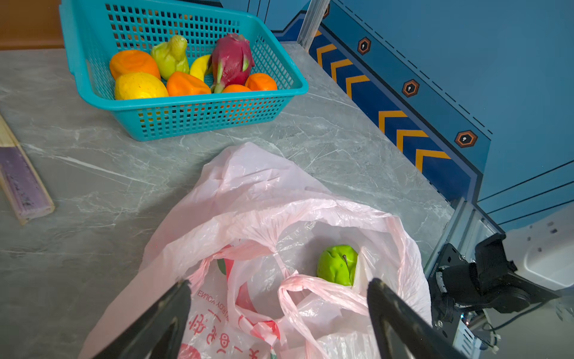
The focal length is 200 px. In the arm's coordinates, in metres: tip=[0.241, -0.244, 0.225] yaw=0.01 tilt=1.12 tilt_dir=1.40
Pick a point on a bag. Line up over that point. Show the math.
Bag: pixel (258, 218)
Going straight down, the gripper lands at: (226, 313)
Offset right in the image ≈ 0.001 m
Offset up in the image ≈ 0.055 m
Image right, in the arm's axes = (cos(yaw), sin(yaw)) = (cos(0.01), sin(0.01)) = (1.000, 0.010)
Image up, in the arm's axes = (-sin(yaw), cos(yaw)) = (-0.010, 1.000)
Move = offset right × image right + offset up × image up = 0.001 × (1.000, 0.010) + 0.055 × (-0.010, 1.000) = (0.000, 0.055) m
Goal = tip + move = (0.241, -0.244) + (0.000, 0.055) = (0.241, -0.189) m
Distance to move = √(0.000² + 0.055²) = 0.055 m
Lined up already (within 0.02 m)? 0.055 ≥ 0.02, so no
